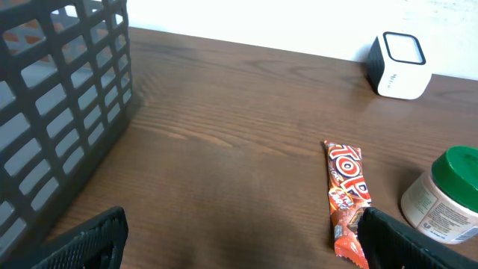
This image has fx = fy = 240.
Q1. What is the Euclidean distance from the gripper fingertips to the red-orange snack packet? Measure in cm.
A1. 21.5

